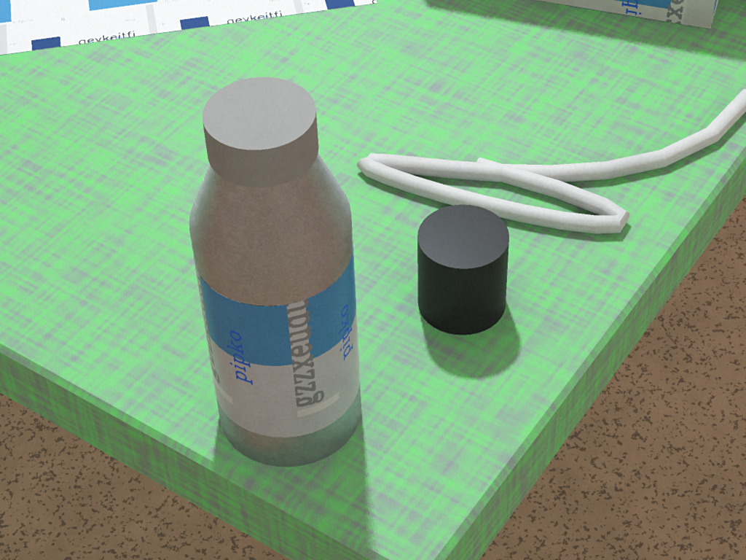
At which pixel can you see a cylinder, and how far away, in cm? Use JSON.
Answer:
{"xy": [462, 269], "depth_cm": 47.9}

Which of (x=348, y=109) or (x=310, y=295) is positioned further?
(x=348, y=109)

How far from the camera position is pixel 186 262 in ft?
1.736

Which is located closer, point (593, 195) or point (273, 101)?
point (273, 101)

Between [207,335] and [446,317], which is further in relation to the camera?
[446,317]

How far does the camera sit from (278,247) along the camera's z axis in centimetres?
40.1

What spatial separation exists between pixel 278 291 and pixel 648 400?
0.962 m

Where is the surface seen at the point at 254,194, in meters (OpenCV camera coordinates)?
(-0.031, -0.023, 0.394)

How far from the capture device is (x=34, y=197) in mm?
555

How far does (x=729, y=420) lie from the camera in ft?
4.290

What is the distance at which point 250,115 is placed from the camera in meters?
0.392

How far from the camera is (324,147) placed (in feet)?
1.871

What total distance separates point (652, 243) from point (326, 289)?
0.160 metres

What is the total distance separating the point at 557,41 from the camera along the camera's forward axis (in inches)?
24.10

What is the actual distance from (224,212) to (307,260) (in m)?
0.026

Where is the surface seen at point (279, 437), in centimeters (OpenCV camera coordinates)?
(-2.9, 4.8, 45.4)

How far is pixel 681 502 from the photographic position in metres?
1.249

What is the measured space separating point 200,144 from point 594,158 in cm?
15.0
